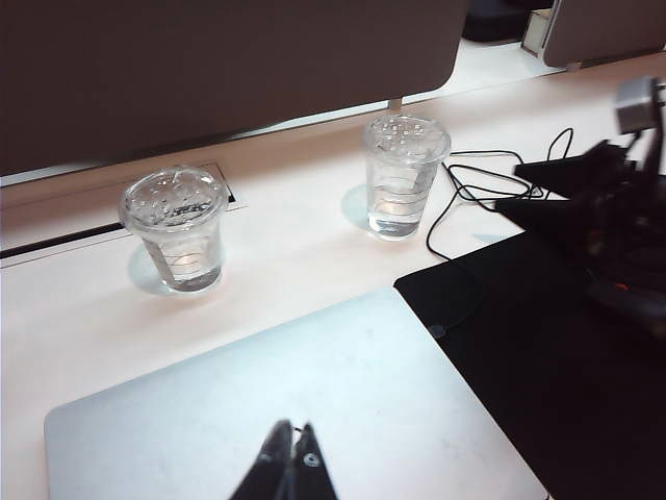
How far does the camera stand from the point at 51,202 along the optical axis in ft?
1.954

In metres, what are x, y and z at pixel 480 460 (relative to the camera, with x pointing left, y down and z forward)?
(-0.107, 0.162, 0.368)

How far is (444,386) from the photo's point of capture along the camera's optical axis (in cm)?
41.1

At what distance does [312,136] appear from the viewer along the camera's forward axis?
2.402 ft

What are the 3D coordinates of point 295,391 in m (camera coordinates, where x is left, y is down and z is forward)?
(0.040, 0.119, 0.403)

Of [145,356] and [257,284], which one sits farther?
[257,284]

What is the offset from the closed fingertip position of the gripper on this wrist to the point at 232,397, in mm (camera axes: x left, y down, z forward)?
(82, 84, 302)

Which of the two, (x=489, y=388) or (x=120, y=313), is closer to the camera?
(x=489, y=388)

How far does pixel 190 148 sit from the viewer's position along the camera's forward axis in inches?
27.40

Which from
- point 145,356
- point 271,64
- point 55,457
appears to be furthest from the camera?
point 271,64

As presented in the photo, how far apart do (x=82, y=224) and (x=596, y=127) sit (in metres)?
0.780

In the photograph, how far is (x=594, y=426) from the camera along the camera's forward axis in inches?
15.93

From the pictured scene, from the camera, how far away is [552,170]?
0.456 m

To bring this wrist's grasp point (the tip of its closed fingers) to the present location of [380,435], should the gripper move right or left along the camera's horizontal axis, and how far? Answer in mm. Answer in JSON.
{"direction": "right", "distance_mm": 40}

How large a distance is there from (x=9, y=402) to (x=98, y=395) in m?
0.085

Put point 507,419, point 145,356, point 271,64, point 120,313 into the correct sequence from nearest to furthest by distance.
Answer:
point 507,419 → point 145,356 → point 120,313 → point 271,64

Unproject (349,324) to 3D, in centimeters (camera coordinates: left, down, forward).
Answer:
(-0.7, 7.0, 45.4)

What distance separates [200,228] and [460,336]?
26.9 cm

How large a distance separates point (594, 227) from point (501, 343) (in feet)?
0.496

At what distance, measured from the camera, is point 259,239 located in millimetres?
563

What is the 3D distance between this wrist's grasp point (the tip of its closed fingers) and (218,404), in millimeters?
323

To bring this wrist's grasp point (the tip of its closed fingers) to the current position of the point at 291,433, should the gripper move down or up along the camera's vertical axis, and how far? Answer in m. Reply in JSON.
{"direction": "down", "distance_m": 0.107}

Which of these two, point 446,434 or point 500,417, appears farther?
point 500,417

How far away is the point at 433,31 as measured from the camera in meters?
0.718

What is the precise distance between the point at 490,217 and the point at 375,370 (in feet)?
0.950

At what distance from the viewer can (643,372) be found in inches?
17.49
